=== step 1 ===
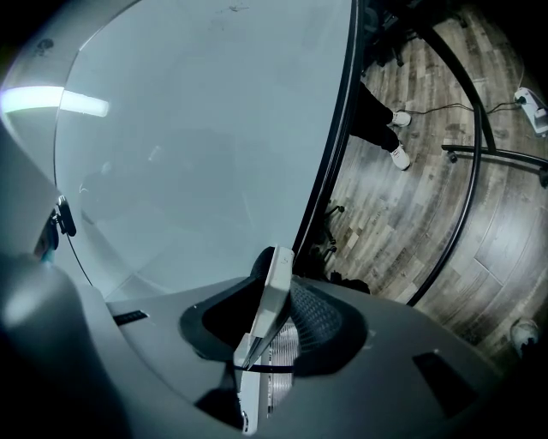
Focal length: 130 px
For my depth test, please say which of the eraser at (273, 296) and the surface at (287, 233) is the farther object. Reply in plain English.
The surface at (287, 233) is further away.
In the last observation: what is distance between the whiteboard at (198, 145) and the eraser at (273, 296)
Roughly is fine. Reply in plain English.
Looks like 6 in.
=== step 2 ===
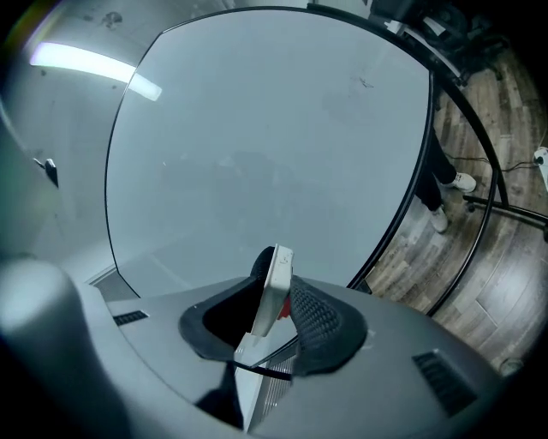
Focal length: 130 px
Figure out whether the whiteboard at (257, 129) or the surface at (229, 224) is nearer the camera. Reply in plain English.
the whiteboard at (257, 129)
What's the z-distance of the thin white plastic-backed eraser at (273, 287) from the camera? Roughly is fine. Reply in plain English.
It's roughly 4 in from the lens.
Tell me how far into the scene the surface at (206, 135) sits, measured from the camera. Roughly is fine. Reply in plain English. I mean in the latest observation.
I'd say 6 in.
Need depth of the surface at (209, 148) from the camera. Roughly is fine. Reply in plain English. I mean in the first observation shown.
Depth: 4 in.
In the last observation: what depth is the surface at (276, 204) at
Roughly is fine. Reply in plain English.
Maybe 7 in.
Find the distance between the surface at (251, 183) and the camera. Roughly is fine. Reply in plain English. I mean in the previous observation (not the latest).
Its depth is about 4 in.
